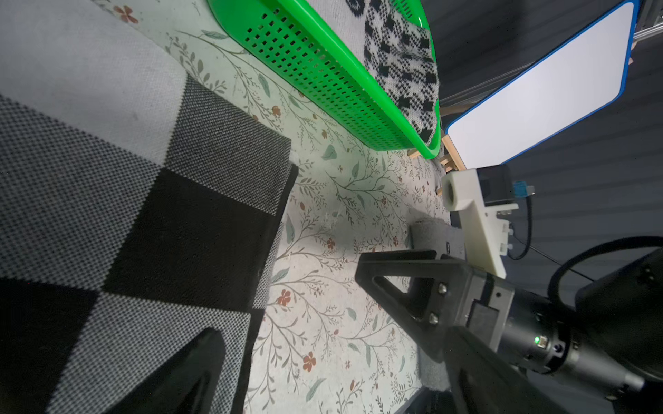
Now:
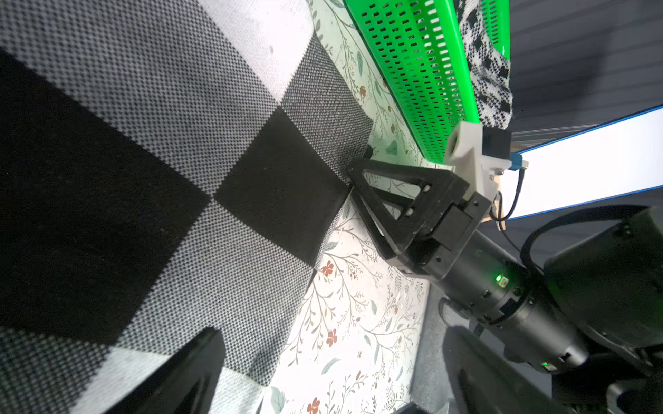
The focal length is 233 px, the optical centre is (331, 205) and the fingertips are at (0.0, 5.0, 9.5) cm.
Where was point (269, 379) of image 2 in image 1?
out of view
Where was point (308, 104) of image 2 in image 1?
[201, 152]
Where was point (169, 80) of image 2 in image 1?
[4, 195]
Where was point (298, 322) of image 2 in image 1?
[262, 363]
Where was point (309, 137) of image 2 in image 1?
[212, 185]
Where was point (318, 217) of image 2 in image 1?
[246, 258]
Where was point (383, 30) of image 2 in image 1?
[271, 49]
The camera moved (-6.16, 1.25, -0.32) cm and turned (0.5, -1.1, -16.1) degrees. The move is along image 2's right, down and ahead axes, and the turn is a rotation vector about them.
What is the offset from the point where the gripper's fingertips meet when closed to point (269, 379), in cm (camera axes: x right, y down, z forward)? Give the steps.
In image 1: out of view, so can't triangulate
Depth by eye ≈ 15.2 cm
Right of the camera ≈ -4.0 cm
Down from the camera ≈ 10.7 cm
Offset = (right, down, depth) − fingertips = (-4.0, 10.7, 15.2) − (0.0, 5.0, 9.5) = (-4.0, 5.7, 5.7) cm
Between the fingers? no
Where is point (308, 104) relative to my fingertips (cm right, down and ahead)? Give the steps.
In image 1: (201, 152)
Lens distortion: small
With the camera's turn undone = (201, 152) rotated by (-0.5, 1.1, 16.1) degrees = (226, 122)
Shift in x = 226 − 308 = -82 px
Pixels from centre = 226 − 331 = -105 px
Depth = (focal length × move right − pixels from centre × move ahead) / shift = (233 × (-6.16) − (-105) × (-0.32)) / (-82) = (-1435.28 − 33.6) / (-82) = -1468.88 / (-82) = 17.9 cm
Right of the camera ≈ -1.7 cm
Down from the camera ≈ -7.3 cm
Offset = (right, down, depth) − fingertips = (-1.7, -7.3, 17.9) − (0.0, 5.0, 9.5) = (-1.7, -12.3, 8.4) cm
Between the fingers? no
